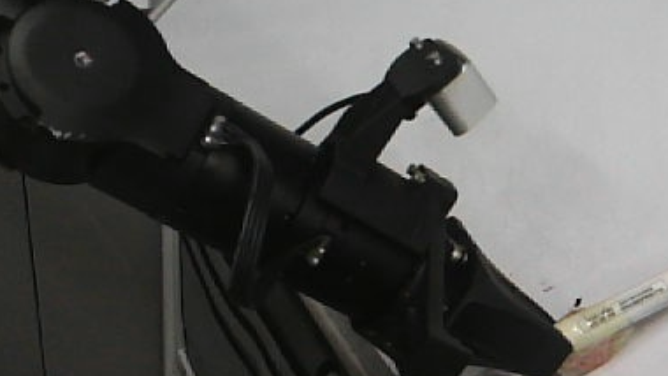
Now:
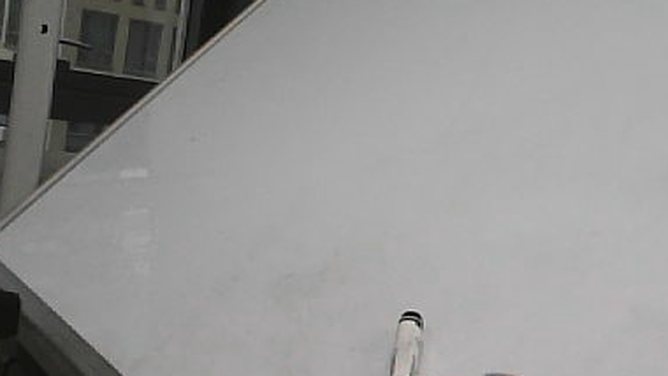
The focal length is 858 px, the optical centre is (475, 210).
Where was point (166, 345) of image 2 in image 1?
hidden
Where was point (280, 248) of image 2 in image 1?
hidden
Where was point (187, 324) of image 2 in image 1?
hidden
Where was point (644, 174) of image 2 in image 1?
out of view
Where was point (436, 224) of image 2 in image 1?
[611, 72]
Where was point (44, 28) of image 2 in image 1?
out of view
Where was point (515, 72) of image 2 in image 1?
out of view
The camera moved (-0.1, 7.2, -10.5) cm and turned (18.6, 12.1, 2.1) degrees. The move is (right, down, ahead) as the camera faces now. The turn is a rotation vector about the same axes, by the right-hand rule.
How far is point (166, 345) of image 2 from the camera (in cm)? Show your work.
Same point in image 1: hidden, so can't triangulate
Depth: about 63.2 cm
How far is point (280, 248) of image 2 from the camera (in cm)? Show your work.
Same point in image 1: hidden, so can't triangulate
Depth: about 65.4 cm
